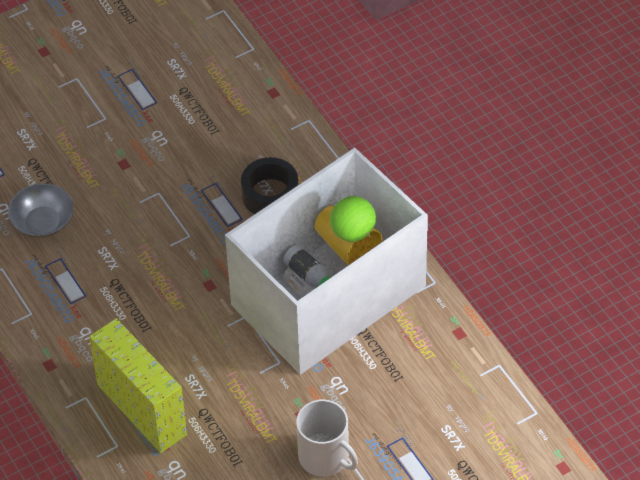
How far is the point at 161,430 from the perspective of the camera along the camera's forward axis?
14.089 ft

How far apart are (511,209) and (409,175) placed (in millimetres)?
254

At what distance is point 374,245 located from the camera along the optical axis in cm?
449.4

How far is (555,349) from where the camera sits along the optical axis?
5.44 m

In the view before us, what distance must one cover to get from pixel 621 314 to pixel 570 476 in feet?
4.05

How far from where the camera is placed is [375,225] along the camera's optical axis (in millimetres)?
4563

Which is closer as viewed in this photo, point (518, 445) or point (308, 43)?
point (518, 445)

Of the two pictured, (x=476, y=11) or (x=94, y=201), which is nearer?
(x=94, y=201)

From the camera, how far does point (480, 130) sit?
5.81 meters

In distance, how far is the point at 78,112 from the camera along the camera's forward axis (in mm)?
4806

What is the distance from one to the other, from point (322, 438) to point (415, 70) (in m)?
1.75

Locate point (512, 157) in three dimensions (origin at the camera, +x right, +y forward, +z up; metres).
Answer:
(0.450, 5.756, 0.193)

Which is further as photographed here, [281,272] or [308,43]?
[308,43]

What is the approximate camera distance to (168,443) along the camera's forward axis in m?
4.34

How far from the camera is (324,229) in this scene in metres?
4.48

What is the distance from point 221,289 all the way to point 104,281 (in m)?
0.22

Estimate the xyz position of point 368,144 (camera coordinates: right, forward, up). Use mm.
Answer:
(114, 5788, 224)
